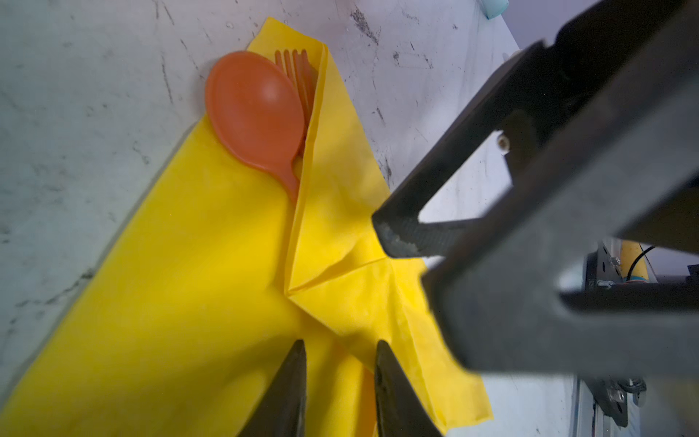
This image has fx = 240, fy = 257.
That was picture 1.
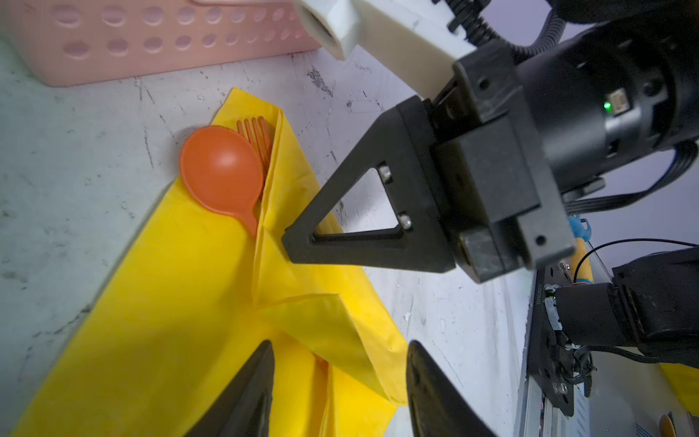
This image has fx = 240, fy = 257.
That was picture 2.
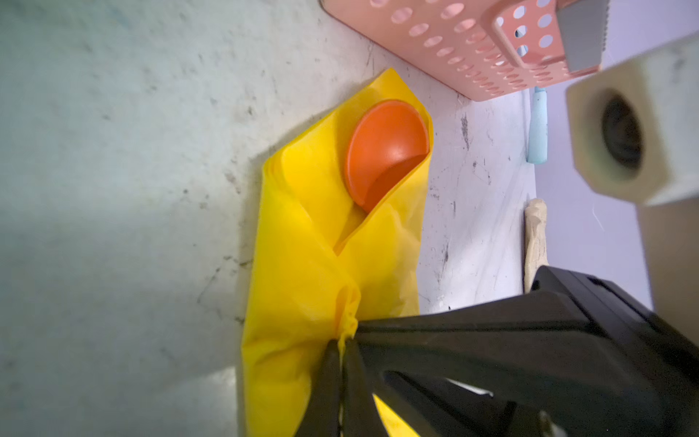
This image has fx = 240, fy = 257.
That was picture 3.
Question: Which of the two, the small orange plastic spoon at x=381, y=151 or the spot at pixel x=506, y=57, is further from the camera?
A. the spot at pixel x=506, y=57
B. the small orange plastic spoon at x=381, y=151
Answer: A. the spot at pixel x=506, y=57

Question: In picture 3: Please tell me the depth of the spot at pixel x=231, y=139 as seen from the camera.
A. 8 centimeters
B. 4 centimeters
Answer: A. 8 centimeters

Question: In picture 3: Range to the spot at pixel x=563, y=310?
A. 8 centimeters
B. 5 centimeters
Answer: A. 8 centimeters

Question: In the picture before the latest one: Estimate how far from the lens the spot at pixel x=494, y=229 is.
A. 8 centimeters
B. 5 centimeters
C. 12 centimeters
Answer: A. 8 centimeters

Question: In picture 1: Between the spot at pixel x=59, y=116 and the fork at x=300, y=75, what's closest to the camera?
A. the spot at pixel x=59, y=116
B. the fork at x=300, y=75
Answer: A. the spot at pixel x=59, y=116

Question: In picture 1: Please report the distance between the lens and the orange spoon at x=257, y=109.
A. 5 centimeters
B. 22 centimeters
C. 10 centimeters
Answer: C. 10 centimeters

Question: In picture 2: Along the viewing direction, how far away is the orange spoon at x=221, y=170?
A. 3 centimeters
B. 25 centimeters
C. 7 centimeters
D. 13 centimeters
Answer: D. 13 centimeters

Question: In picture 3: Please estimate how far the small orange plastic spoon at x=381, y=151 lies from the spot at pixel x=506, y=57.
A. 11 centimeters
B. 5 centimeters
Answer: A. 11 centimeters

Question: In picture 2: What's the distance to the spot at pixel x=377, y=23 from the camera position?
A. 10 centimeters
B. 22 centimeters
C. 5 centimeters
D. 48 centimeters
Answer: A. 10 centimeters

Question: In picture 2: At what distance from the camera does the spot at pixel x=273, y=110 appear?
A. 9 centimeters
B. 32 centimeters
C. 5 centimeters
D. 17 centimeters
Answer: D. 17 centimeters

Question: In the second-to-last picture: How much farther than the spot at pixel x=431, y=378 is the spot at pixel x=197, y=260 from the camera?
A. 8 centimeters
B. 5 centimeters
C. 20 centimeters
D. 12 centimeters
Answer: B. 5 centimeters

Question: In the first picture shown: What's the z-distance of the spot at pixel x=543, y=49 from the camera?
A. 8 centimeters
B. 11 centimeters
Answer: A. 8 centimeters

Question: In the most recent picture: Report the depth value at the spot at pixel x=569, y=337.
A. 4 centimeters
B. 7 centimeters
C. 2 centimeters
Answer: B. 7 centimeters

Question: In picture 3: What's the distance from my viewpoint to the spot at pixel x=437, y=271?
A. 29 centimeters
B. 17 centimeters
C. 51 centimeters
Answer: B. 17 centimeters

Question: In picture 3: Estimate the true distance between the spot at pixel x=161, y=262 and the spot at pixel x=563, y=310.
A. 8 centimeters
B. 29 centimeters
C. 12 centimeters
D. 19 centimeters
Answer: C. 12 centimeters

